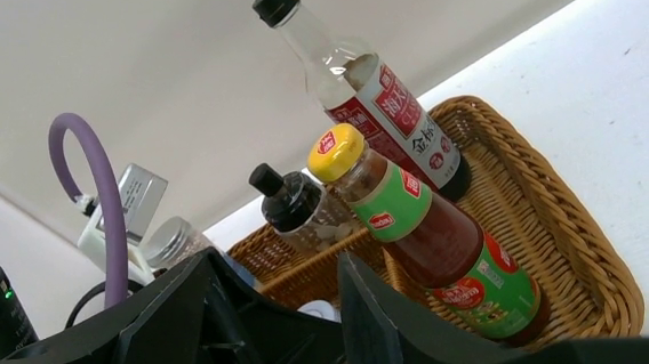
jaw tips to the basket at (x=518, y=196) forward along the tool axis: 16.1 cm
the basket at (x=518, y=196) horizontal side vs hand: right
